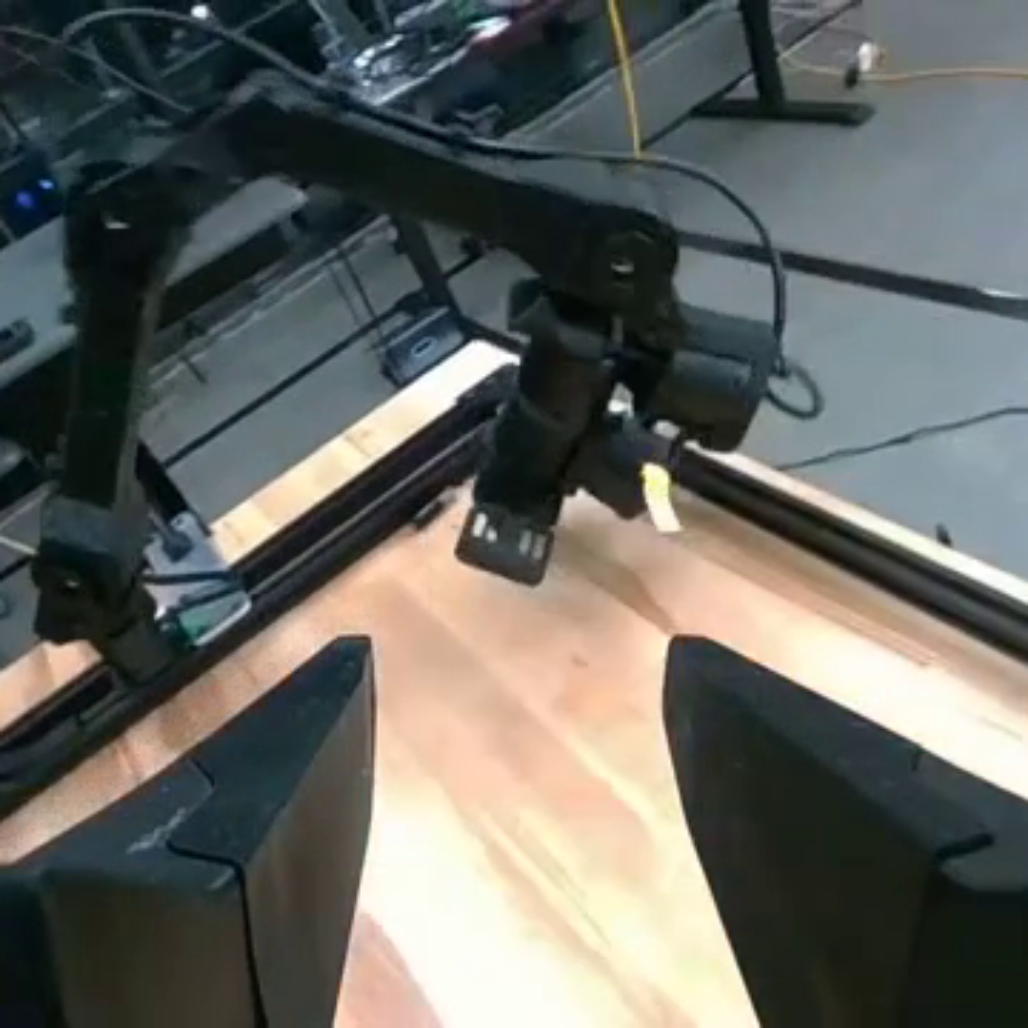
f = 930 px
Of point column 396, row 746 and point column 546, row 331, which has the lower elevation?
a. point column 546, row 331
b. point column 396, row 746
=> b
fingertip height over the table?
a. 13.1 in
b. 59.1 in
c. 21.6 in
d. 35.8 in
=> a
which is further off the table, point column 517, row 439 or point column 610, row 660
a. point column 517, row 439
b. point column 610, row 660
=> a
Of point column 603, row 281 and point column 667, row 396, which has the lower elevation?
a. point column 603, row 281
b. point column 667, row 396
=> b
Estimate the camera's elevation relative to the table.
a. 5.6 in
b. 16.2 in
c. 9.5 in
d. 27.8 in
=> b
